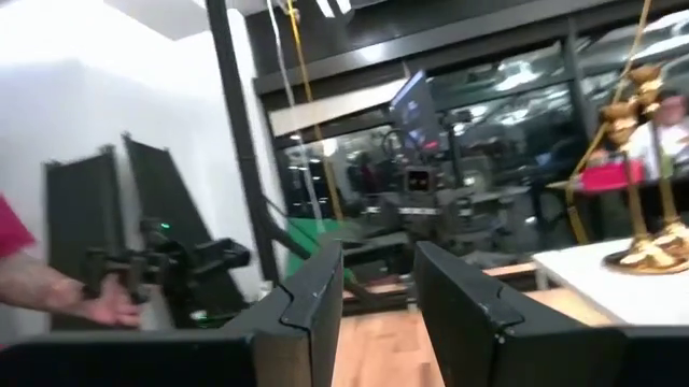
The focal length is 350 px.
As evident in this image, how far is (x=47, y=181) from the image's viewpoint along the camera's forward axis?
2.354 metres

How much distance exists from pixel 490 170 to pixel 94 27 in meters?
3.735

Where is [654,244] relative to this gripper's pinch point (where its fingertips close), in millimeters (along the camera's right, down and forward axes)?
(295, 31, 237)

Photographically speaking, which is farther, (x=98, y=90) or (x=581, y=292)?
(x=98, y=90)

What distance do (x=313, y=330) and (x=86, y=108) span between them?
335.5 centimetres

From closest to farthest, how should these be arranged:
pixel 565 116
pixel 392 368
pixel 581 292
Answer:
pixel 581 292, pixel 392 368, pixel 565 116

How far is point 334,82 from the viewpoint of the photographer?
3650 millimetres

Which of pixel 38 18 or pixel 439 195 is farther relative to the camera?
pixel 38 18

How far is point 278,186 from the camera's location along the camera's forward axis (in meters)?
3.913

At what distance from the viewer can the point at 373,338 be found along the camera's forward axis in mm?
653

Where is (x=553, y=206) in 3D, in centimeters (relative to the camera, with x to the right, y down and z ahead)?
(200.0, 11.3, 338.3)

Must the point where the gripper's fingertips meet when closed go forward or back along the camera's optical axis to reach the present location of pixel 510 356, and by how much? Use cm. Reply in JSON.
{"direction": "back", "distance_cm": 5.4}

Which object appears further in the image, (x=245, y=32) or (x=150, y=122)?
(x=245, y=32)

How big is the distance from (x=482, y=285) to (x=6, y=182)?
3236 millimetres

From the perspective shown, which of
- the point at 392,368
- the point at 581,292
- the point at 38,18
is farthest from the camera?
the point at 38,18

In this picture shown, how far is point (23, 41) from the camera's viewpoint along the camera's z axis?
2497mm

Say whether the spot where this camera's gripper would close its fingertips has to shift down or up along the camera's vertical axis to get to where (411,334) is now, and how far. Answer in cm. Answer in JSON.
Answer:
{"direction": "down", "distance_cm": 23.5}

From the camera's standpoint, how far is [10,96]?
239.7cm

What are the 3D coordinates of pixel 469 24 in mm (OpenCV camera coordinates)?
(1160, -1650, 3328)

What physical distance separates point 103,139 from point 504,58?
361.1 centimetres

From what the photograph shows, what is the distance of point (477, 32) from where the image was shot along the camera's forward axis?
3.319 m

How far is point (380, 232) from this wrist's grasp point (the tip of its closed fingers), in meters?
1.273

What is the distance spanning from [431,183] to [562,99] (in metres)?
3.435

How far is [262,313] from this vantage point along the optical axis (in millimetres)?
62

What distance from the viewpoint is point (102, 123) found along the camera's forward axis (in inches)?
106.29

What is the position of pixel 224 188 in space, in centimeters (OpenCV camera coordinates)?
(-118.8, -6.4, 331.0)

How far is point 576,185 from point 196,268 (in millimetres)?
2289
